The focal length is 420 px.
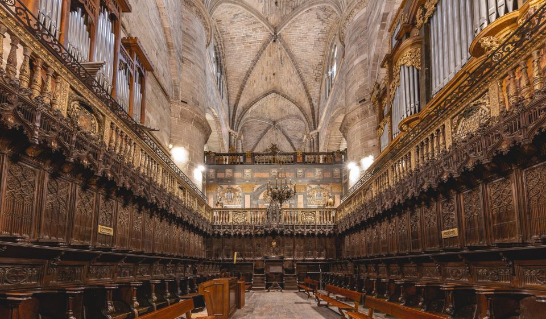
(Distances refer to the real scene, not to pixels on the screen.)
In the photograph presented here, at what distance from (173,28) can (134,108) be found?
6941 millimetres

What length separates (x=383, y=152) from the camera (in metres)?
15.6

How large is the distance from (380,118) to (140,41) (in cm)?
1030

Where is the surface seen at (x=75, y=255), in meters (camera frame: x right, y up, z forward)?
(-3.16, -1.54, 6.71)

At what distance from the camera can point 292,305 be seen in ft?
38.3

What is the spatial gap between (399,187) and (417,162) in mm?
974

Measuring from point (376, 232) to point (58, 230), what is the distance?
9.75m

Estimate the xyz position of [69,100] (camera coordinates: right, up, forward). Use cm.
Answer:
(-367, 105, 752)

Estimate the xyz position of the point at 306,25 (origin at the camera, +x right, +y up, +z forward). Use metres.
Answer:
(2.52, 10.18, 31.69)

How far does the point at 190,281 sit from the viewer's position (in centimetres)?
1217

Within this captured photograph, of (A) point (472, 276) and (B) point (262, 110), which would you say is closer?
(A) point (472, 276)

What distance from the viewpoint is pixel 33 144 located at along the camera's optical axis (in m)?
5.73

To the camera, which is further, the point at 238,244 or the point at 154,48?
the point at 238,244

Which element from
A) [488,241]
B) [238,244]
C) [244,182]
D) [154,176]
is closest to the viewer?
[488,241]

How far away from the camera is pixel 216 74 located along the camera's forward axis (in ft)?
104

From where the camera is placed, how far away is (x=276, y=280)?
19.8 meters

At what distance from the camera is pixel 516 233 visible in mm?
6082

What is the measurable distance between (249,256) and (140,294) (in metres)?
13.1

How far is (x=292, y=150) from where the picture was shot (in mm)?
48188

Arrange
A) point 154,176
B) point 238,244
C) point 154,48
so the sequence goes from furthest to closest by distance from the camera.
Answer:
point 238,244
point 154,48
point 154,176

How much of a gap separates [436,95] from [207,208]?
13461mm

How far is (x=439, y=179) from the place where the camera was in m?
7.95

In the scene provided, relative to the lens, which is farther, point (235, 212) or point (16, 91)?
point (235, 212)
